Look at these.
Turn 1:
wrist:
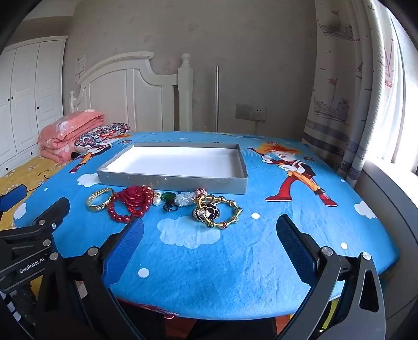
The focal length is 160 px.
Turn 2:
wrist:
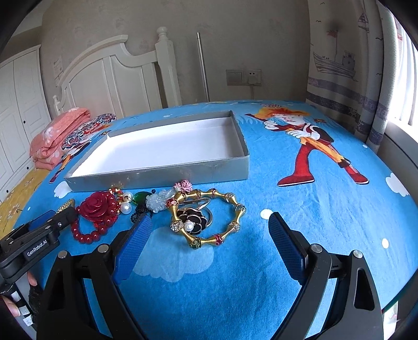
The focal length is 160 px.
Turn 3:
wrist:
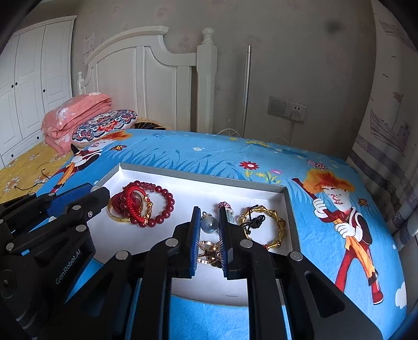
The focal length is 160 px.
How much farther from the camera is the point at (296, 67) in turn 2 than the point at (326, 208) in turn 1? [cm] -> 35.6 centimetres
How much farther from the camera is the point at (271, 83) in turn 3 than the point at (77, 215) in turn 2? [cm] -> 43.5 centimetres
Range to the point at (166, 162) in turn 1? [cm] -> 36.4 centimetres
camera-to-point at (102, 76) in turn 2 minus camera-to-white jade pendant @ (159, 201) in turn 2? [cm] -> 61.5 centimetres
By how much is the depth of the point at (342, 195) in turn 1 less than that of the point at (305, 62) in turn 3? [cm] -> 21.3 centimetres
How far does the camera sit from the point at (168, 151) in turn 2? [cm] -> 25.8 centimetres
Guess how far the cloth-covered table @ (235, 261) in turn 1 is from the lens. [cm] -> 15.6 centimetres
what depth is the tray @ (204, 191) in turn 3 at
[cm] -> 24.7 centimetres
